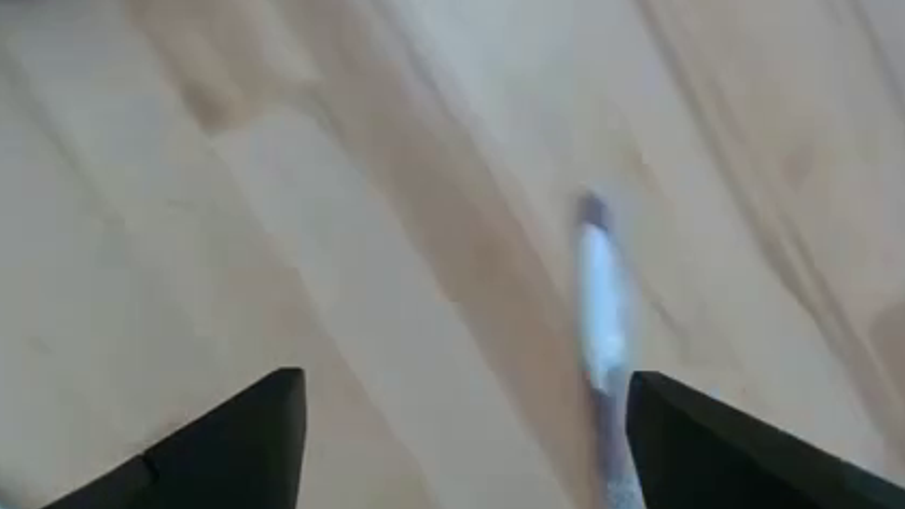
From the end effector fingertips to the toothbrush at 608,290 it is 0.162 m.
